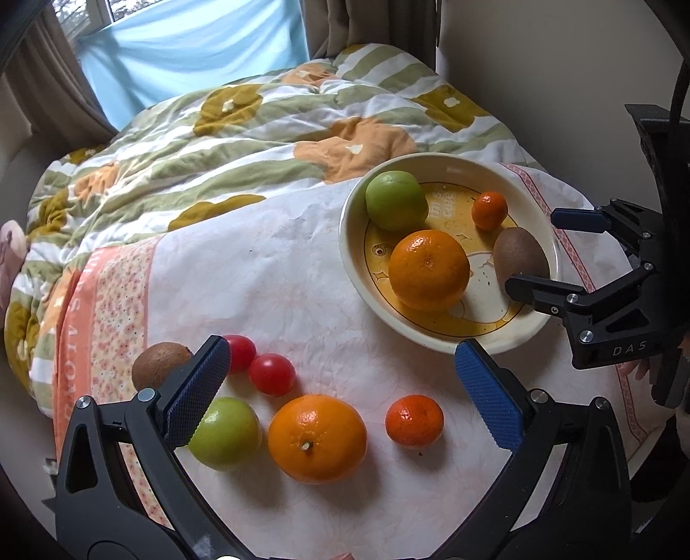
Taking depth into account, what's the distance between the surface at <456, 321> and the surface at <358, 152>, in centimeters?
48 cm.
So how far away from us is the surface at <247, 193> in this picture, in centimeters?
53 cm.
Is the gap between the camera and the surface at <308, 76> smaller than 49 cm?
No.
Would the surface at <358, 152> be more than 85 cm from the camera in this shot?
No.
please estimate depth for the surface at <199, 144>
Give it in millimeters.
637 mm.
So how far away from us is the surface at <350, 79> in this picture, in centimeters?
81 cm.
